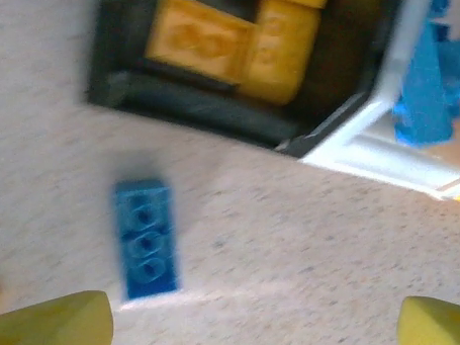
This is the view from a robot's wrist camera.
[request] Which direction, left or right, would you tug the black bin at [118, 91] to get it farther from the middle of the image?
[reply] left
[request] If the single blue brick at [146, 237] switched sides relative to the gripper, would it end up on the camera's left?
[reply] no
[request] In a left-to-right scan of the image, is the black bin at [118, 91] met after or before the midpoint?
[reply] before
